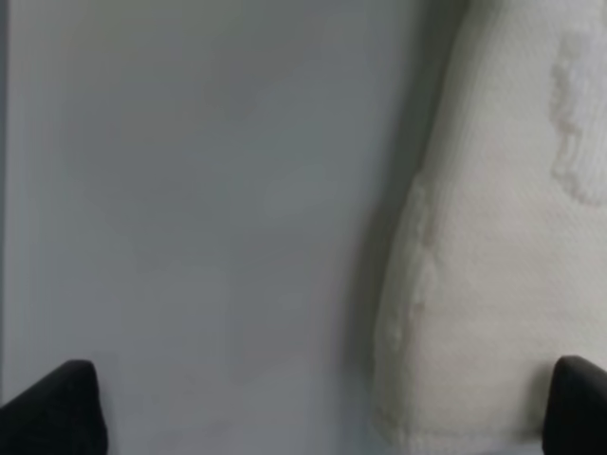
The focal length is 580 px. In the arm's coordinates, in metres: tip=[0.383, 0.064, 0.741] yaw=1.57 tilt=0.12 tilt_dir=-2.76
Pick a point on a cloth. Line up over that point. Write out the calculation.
Cloth: at (496, 284)
Where the gripper would land: (317, 348)
Offset right in the image: about 0.033 m
Offset up in the image: about 0.022 m
Image right, in the arm's axes = (cos(yaw), sin(yaw)) = (cos(1.57), sin(1.57)) = (0.001, 1.000)
Image up, in the arm's axes = (-sin(yaw), cos(yaw)) = (-1.000, 0.001)
Move = offset right * image right + offset up * image up = 0.033 * (0.001, 1.000) + 0.022 * (-1.000, 0.001) = (-0.022, 0.033) m
Goal = tip + move = (0.383, 0.064) + (-0.022, 0.033) = (0.361, 0.097) m
Distance to move = sqrt((-0.022)^2 + 0.033^2) = 0.040 m
Lined up before moving (within 0.02 m)? 0.040 >= 0.02, so no
